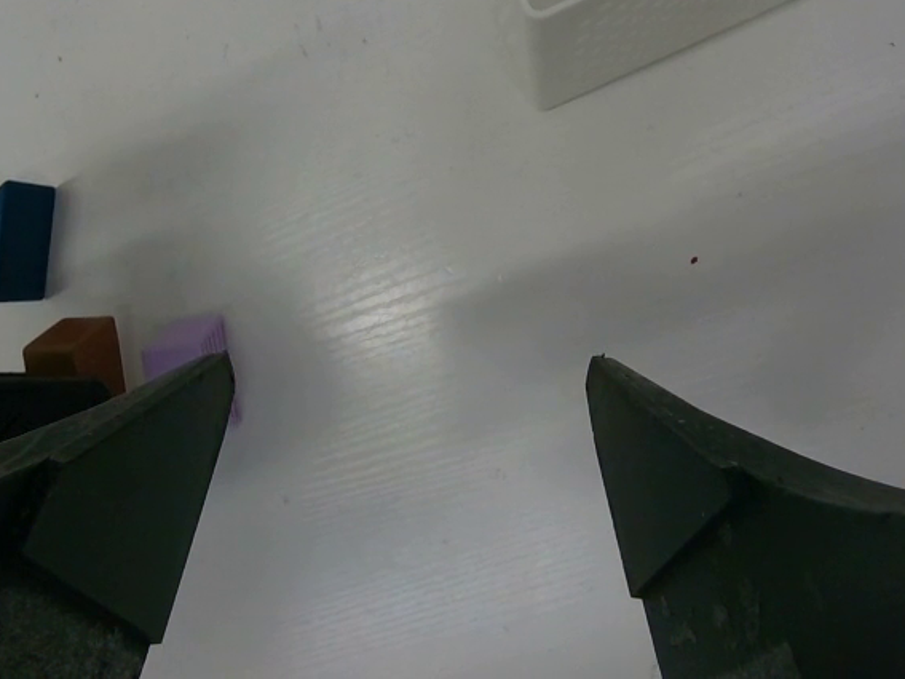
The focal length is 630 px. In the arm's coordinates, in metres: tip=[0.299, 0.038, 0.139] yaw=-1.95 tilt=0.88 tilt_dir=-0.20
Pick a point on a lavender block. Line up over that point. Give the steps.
Lavender block: pixel (190, 344)
Going straight down, the gripper lands at: (482, 333)
Error right in the image ≈ -0.123 m
Error up in the image ≈ -0.005 m
Image right, in the arm's axes = (cos(yaw), sin(yaw)) = (cos(-1.95), sin(-1.95)) = (-0.370, -0.929)
Image up, in the arm's axes = (-sin(yaw), cos(yaw)) = (0.929, -0.370)
Move = error right × image right + error up × image up = -0.123 × (-0.370, -0.929) + (-0.005) × (0.929, -0.370) = (0.041, 0.116) m
Target = tip + move = (0.299, 0.038) + (0.041, 0.116) = (0.340, 0.154) m
Distance to move = √(0.041² + 0.116²) = 0.123 m
Lined up to begin with (within 0.02 m)? 0.123 ≥ 0.02, so no
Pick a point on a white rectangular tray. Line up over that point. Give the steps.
White rectangular tray: pixel (656, 0)
Going straight down, the gripper lands at: (482, 333)
Error right in the image ≈ 0.062 m
Error up in the image ≈ 0.103 m
Image right, in the arm's axes = (cos(yaw), sin(yaw)) = (cos(-1.95), sin(-1.95)) = (-0.370, -0.929)
Image up, in the arm's axes = (-sin(yaw), cos(yaw)) = (0.929, -0.370)
Move = error right × image right + error up × image up = 0.062 × (-0.370, -0.929) + 0.103 × (0.929, -0.370) = (0.073, -0.096) m
Target = tip + move = (0.299, 0.038) + (0.073, -0.096) = (0.372, -0.058) m
Distance to move = √(0.073² + (-0.096)²) = 0.121 m
Lined up to begin with (within 0.02 m)? 0.121 ≥ 0.02, so no
